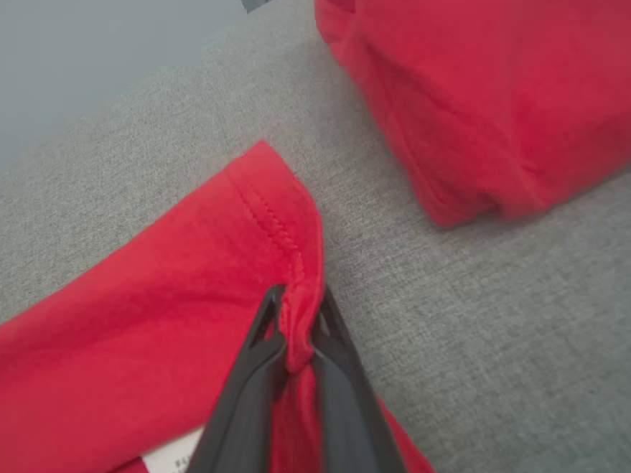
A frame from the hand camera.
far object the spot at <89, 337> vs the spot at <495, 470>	The spot at <89, 337>.
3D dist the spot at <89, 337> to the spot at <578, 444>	15.0 cm.
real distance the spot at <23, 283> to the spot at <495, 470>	21.8 cm.
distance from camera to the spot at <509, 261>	10.8 cm.
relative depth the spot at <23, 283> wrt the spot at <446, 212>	6.2 cm.
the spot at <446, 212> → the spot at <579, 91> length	4.5 cm.
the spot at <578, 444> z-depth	8.3 cm.
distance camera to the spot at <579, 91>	9.9 cm.
